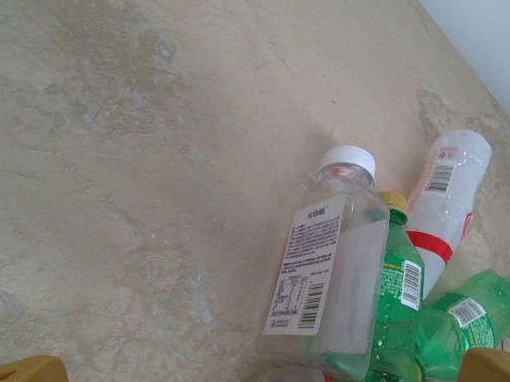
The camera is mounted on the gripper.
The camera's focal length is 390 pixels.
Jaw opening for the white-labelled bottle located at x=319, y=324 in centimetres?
The span of the white-labelled bottle located at x=319, y=324 from edge to edge is 7 cm.
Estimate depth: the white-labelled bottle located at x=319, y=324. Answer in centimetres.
The white-labelled bottle located at x=319, y=324 has a depth from the camera of 22 cm.
